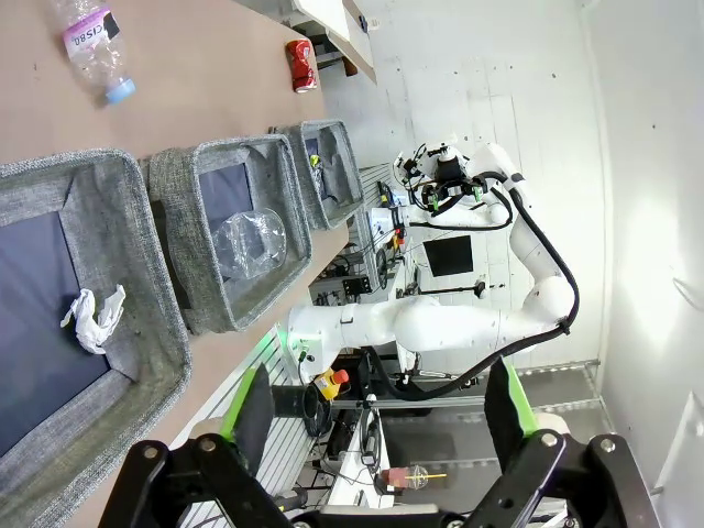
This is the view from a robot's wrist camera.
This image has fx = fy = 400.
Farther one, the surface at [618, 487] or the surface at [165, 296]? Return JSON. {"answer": "surface at [165, 296]"}
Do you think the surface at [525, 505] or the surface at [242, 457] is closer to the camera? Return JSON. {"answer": "surface at [525, 505]"}
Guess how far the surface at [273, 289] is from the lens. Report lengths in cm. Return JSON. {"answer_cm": 58.2}
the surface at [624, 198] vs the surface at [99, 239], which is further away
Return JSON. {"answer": "surface at [624, 198]"}
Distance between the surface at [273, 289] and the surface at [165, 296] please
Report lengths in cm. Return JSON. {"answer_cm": 25.8}
